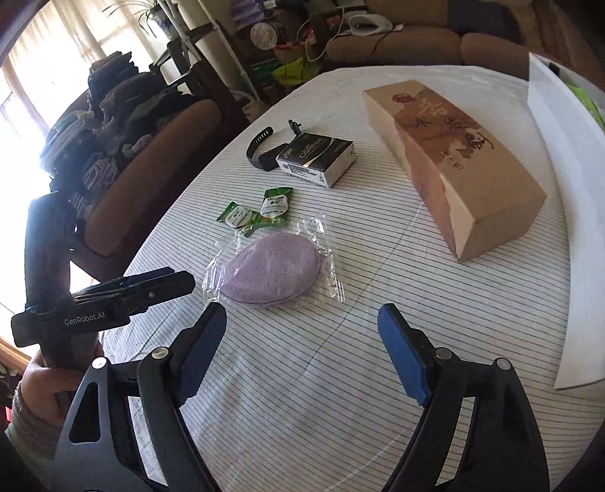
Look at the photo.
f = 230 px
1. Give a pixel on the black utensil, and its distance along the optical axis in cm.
Not in the image.
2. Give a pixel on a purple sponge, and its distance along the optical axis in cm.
(272,268), 18.4 centimetres
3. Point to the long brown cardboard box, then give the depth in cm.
(453,159), 13.4 centimetres
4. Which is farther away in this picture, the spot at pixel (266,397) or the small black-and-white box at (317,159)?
small black-and-white box at (317,159)
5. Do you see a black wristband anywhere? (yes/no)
Yes.
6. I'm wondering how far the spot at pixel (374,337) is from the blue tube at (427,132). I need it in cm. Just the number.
Not in this picture.
